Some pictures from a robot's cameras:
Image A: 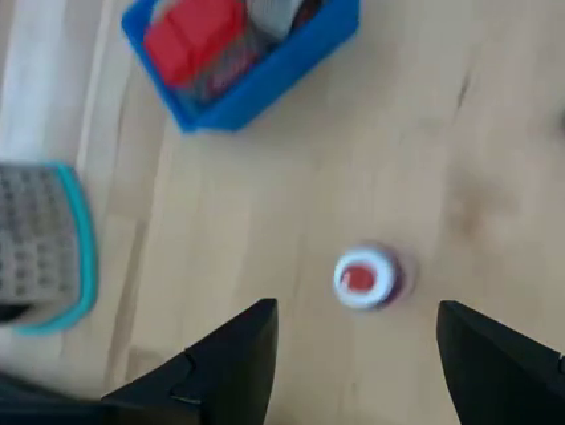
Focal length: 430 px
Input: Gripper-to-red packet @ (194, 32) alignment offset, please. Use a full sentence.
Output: The planar move that aligns the end effector with the red packet @ (194, 32) is 8.5 cm left and 8.7 cm up.
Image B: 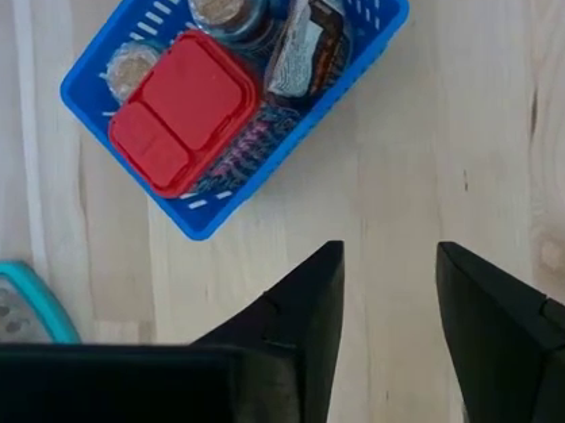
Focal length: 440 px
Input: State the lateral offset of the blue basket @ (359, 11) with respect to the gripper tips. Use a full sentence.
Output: The off-center distance of the blue basket @ (359, 11) from the gripper centerline is 0.5 cm left.
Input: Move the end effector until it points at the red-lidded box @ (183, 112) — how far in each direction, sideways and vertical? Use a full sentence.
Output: Lining the jaws up with the red-lidded box @ (183, 112) requires a translation of 8.0 cm left and 2.1 cm up.
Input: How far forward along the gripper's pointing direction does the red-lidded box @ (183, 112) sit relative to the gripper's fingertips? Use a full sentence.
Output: Only counting the approach direction, the red-lidded box @ (183, 112) is forward of the fingertip plane by 8.6 cm.
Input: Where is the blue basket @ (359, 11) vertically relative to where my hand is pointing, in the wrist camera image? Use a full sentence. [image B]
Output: Seen from the wrist camera, the blue basket @ (359, 11) sits off the gripper axis vertically, at 6.3 cm up.
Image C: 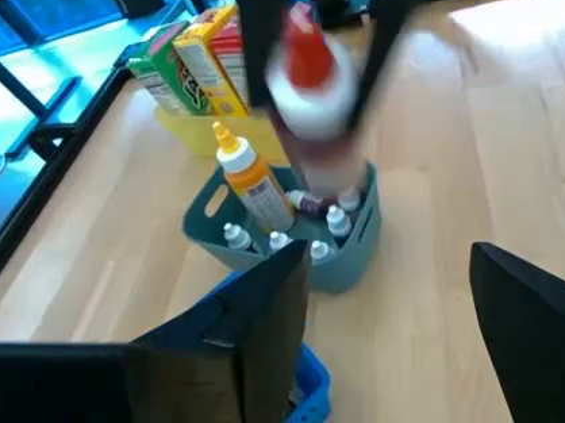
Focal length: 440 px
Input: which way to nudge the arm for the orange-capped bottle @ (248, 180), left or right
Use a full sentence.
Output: To line up with the orange-capped bottle @ (248, 180), the gripper must shift left.
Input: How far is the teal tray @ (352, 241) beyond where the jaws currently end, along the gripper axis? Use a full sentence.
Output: Counting only the direction the gripper points, the teal tray @ (352, 241) is ahead of the jaw tips by 18.3 cm.
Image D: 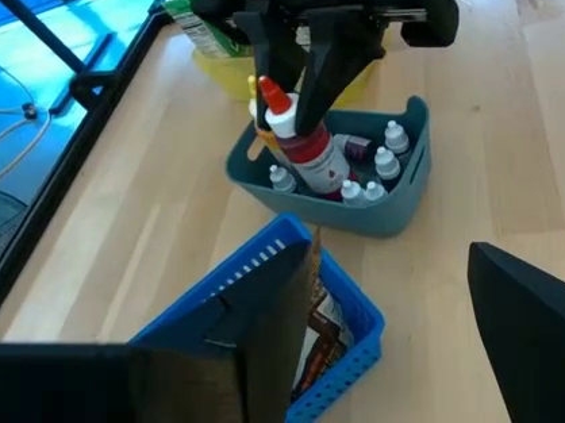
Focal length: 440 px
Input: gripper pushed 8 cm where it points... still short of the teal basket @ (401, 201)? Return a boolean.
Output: true
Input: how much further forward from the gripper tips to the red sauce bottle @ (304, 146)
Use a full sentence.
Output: The approach depth from the fingertips to the red sauce bottle @ (304, 146) is about 18.8 cm.
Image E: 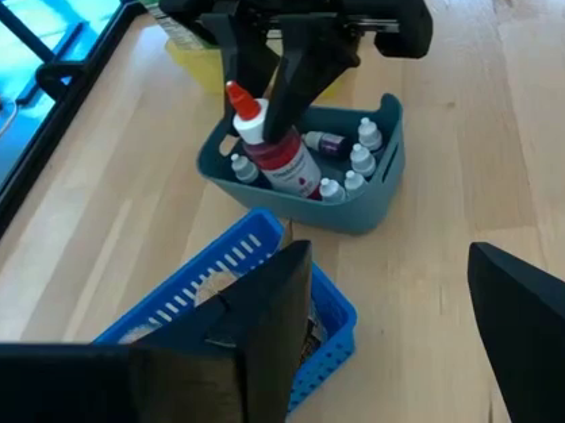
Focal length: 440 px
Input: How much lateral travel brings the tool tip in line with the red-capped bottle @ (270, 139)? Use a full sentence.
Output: Relative to the jaws, the side-to-side position of the red-capped bottle @ (270, 139) is 5.9 cm left.
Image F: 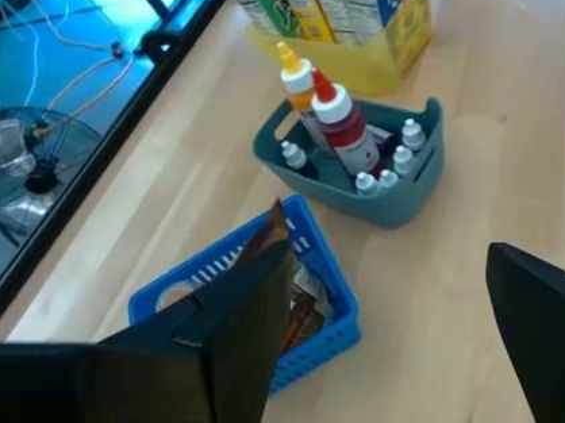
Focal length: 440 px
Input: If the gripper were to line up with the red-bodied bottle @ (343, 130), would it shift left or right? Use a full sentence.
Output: To bring the tool in line with the red-bodied bottle @ (343, 130), nudge it left.
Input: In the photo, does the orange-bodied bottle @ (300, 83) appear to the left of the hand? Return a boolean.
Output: true
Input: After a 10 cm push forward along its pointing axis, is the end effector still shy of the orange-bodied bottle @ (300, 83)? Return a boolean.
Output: true
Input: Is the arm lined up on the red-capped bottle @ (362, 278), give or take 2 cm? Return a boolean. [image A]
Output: false
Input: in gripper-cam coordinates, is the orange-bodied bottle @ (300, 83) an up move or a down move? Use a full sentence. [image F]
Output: Aiming the end effector at the orange-bodied bottle @ (300, 83) requires, in the camera image, a move up.
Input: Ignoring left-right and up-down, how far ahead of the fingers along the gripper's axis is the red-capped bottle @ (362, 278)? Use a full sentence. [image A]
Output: The approach depth from the fingertips to the red-capped bottle @ (362, 278) is about 9.0 cm.
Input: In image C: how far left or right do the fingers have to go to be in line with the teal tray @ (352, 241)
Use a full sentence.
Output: The left/right gap between the gripper fingers and the teal tray @ (352, 241) measures 0.8 cm left.
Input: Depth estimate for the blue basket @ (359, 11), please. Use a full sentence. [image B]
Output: The z-distance from the camera to the blue basket @ (359, 11) is 23.2 cm.
